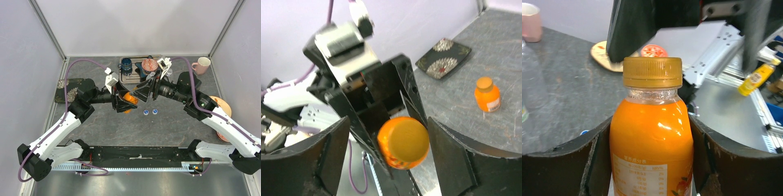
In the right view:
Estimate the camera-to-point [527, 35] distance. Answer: 56.4 cm from the camera.
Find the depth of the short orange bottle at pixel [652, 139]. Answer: Around 8.9 cm.
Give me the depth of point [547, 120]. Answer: Close to 43.7 cm.
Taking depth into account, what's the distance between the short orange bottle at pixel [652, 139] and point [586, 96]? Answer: ~49.2 cm
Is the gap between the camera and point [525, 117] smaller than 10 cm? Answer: no
